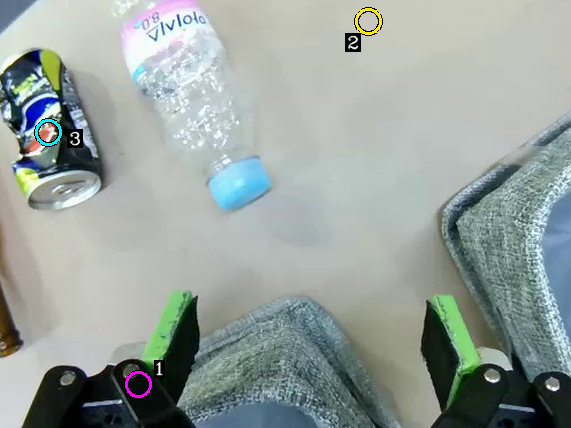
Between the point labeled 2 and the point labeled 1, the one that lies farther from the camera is the point labeled 2.
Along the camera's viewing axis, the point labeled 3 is 22cm out.
